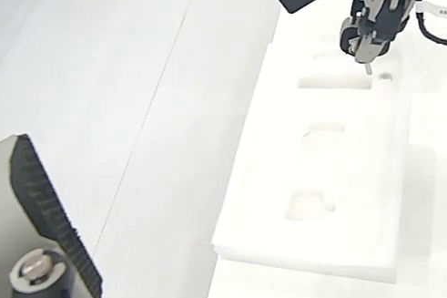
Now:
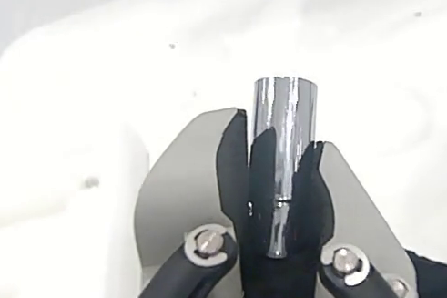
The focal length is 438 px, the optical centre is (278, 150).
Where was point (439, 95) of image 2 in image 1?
out of view
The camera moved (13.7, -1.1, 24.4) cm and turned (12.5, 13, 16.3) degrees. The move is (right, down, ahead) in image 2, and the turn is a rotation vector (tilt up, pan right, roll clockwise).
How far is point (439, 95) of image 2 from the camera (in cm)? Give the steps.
Same point in image 1: out of view, so can't triangulate
Depth ≈ 34.3 cm
